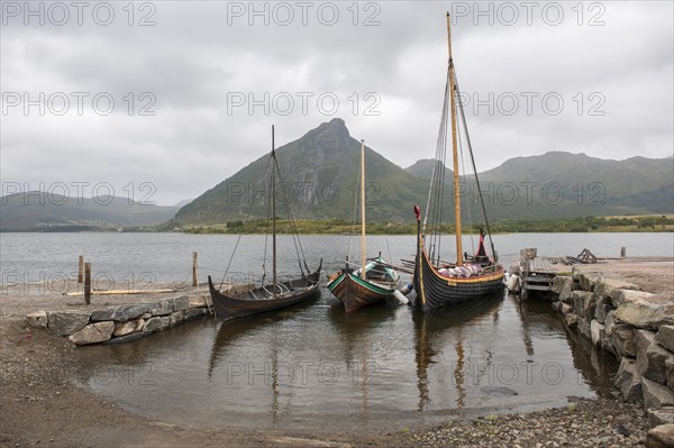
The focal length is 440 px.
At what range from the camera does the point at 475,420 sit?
40.0 ft

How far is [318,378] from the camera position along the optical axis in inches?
646

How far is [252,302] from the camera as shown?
2753 centimetres

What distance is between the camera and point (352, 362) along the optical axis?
1875 cm

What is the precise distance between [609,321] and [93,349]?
21826 millimetres

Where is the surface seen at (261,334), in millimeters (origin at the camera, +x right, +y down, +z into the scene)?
(-4100, 5953, 23906)

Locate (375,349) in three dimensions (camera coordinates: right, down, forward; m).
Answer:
(1.83, 5.93, 20.83)

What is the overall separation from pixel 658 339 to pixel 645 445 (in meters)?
4.21

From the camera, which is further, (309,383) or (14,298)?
(14,298)

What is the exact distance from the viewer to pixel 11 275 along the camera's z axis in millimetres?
50281

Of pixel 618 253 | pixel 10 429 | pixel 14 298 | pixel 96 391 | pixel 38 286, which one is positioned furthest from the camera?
pixel 618 253

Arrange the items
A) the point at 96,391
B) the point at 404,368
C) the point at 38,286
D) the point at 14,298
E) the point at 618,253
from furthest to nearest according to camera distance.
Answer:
the point at 618,253
the point at 38,286
the point at 14,298
the point at 404,368
the point at 96,391

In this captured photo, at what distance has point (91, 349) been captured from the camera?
62.9 ft

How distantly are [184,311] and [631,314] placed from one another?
21.5 m

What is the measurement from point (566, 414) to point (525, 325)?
1449 centimetres

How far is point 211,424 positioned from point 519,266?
35.3 meters

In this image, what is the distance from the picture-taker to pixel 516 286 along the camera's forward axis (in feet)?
125

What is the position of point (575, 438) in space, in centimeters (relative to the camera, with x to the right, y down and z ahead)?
(572, 514, 1059)

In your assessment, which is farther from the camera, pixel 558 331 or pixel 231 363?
pixel 558 331

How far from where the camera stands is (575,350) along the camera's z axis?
2014cm

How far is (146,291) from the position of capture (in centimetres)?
2703

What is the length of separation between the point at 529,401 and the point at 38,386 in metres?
15.8

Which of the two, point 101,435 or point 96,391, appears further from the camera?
point 96,391
